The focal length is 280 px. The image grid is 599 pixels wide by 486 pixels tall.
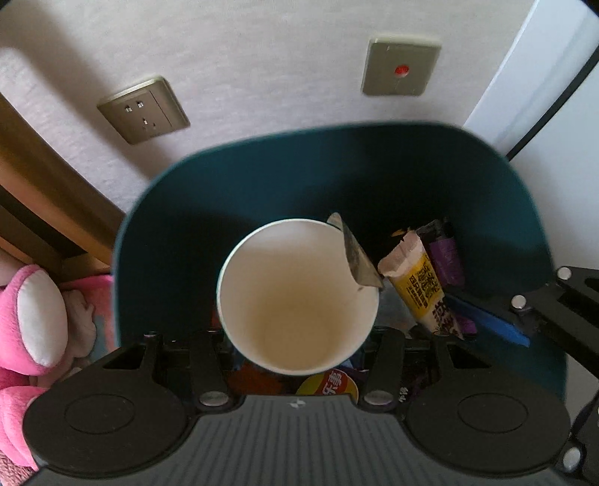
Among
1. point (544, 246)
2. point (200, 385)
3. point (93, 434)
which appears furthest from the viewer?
point (544, 246)

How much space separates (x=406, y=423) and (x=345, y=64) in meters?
0.33

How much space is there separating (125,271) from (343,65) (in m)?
0.29

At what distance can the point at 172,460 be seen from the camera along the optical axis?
1.55 inches

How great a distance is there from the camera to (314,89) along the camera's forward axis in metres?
0.30

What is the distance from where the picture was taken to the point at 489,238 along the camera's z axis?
15.2 cm

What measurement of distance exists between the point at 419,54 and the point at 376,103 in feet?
0.31

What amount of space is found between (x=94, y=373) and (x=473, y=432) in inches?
3.93

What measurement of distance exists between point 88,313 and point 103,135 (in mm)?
275

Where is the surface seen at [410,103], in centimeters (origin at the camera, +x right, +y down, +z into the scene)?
(14.4, -19.4, 32.4)

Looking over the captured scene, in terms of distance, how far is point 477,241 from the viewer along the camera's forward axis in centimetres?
16.5

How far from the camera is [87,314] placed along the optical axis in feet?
1.15

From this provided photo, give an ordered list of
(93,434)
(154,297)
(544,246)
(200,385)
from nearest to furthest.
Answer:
(93,434) → (200,385) → (544,246) → (154,297)

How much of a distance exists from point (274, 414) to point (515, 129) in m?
0.44

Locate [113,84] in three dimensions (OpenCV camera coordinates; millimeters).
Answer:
(-202, -176, 214)

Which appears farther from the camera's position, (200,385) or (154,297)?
(154,297)

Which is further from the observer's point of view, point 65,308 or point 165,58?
point 65,308

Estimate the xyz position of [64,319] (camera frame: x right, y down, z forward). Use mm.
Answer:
(-345, 103, 293)

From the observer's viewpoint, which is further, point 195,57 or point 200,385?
point 195,57

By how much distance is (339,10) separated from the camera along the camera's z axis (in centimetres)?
19.4

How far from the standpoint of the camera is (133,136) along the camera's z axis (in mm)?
302

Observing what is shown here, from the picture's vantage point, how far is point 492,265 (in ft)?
0.50

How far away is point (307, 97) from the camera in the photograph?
310mm
